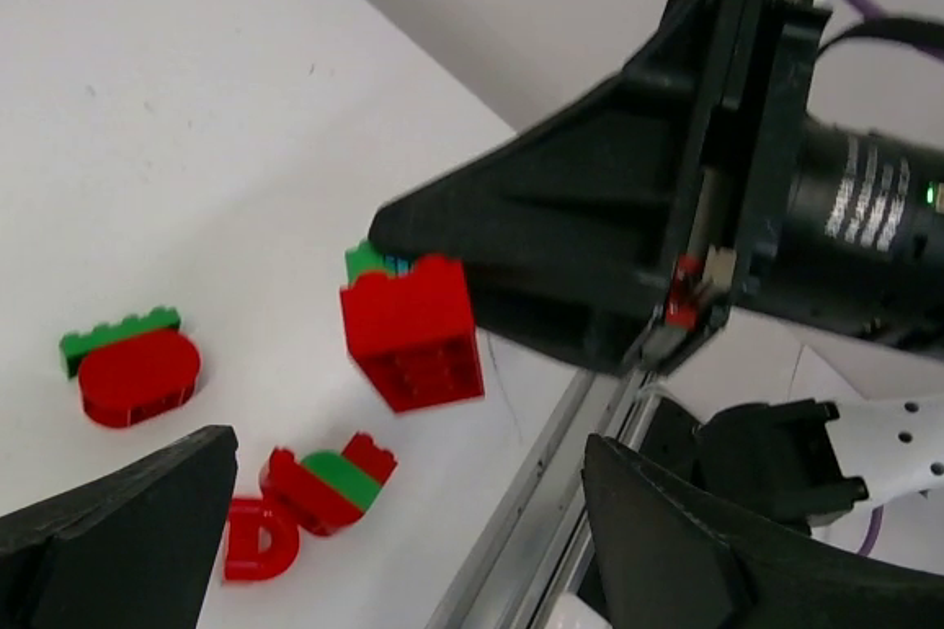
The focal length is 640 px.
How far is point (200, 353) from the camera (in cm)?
39.2
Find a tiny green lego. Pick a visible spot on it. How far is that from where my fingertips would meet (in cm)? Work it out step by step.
Where the fingertips would meet: at (405, 448), depth ≈ 14.9 cm
Tiny green lego: at (77, 345), depth ≈ 33.3 cm
Forward = object depth - fingertip depth = 33.3 - 14.9 = 18.4 cm
Right of the fingertips ≈ -17.9 cm
Down from the fingertips ≈ -3.3 cm
Distance = sqrt(forward^2 + right^2 + down^2) = sqrt(18.4^2 + (-17.9)^2 + (-3.3)^2) = 25.9 cm
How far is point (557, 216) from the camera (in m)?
0.167
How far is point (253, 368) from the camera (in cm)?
40.2
